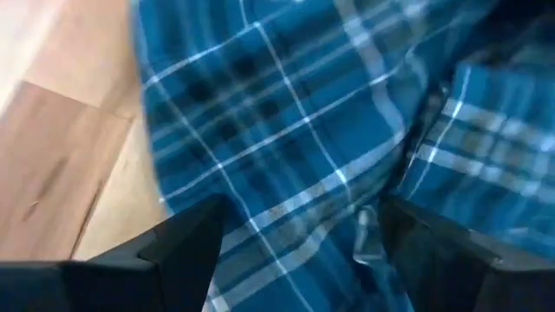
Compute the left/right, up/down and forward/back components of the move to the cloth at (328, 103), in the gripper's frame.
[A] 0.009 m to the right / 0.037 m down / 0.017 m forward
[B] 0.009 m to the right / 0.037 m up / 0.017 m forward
B
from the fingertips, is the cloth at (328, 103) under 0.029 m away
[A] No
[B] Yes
A
